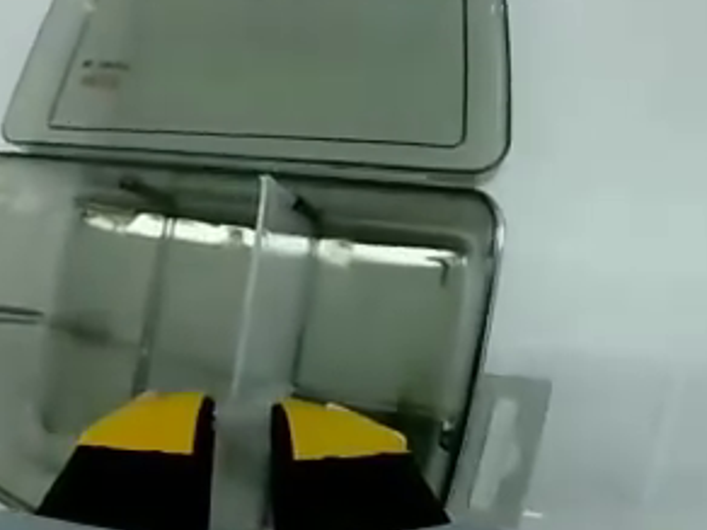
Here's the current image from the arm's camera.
Find the depth of the spot at 364,262. Measure in meters. Round it. Leave out the unit.
Answer: 0.16
Who's farther from the camera here, the spot at 630,240 or the spot at 507,407?
Answer: spot at 630,240
Estimate the camera's range to the spot at 669,49. Measure in meters. Round it. Leave out the unit.
Answer: 0.14
From the camera's point of view, is the spot at 444,170 or the spot at 95,112 farther away?
Answer: spot at 95,112
